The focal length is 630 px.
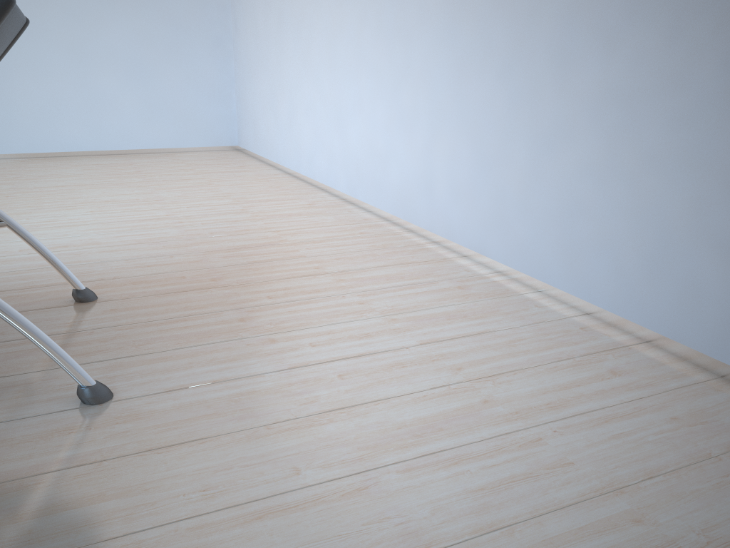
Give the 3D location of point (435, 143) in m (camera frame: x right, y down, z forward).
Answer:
(0.32, -0.60, 2.90)

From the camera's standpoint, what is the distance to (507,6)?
2331 millimetres

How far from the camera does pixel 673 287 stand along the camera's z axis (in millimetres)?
1812

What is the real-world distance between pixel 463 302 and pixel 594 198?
0.56 meters

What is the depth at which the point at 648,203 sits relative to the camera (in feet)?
6.09

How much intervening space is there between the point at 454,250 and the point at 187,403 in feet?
5.33

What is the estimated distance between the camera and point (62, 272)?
2.14 metres

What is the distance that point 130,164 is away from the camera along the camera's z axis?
5.30m

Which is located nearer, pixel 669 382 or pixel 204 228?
pixel 669 382

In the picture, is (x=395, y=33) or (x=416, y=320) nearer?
(x=416, y=320)

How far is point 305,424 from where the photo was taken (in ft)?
4.76

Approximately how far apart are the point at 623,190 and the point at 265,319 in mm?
1191

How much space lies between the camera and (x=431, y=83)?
2.87m

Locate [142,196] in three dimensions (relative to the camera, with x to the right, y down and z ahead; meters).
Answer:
(-1.41, -0.49, 3.99)

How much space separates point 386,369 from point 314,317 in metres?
0.43

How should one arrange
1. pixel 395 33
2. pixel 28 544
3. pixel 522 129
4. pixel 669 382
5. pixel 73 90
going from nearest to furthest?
pixel 28 544 < pixel 669 382 < pixel 522 129 < pixel 395 33 < pixel 73 90

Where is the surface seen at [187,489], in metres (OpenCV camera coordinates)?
(-0.34, 0.42, 1.22)

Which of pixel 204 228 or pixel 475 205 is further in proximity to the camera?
pixel 204 228

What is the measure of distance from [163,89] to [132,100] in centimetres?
30

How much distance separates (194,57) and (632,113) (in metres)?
4.97

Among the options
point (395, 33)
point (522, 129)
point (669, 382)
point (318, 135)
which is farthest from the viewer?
point (318, 135)

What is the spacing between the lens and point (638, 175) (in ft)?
6.16

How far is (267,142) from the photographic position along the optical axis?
17.6ft
